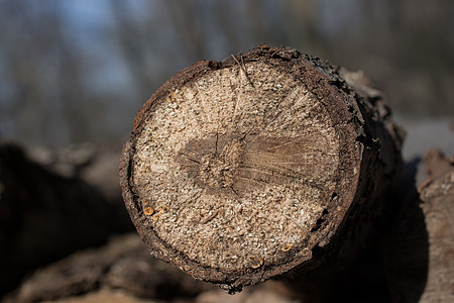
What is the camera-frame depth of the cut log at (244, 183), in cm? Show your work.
Edges: (119, 167), (400, 167)
Physical span across the line of sight ≈ 24.8 cm
Apparent span = 400 - 119 = 281 px
Focal length ≈ 1180 px
Distance = focal length * physical span / apparent span = 1180 * 24.8 / 281 = 104.1 cm
